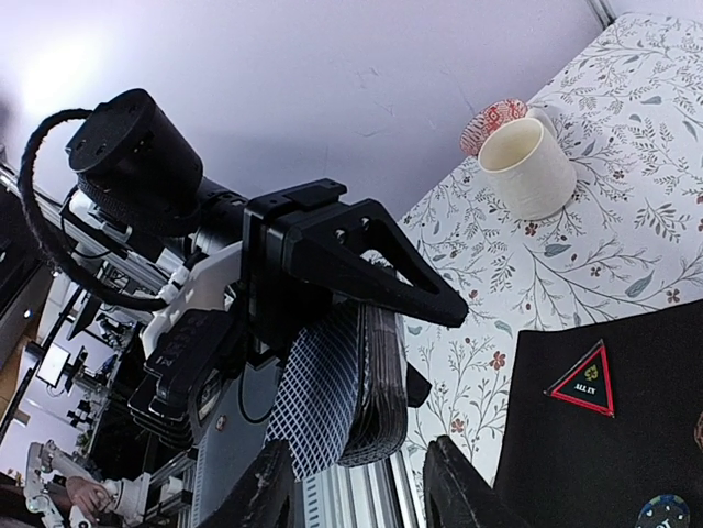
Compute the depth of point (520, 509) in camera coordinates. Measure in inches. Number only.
9.3
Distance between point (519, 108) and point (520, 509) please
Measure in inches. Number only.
19.4
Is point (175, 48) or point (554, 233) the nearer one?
point (554, 233)
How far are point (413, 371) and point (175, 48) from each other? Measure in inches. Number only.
24.0
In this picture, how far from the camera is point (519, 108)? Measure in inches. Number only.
18.6
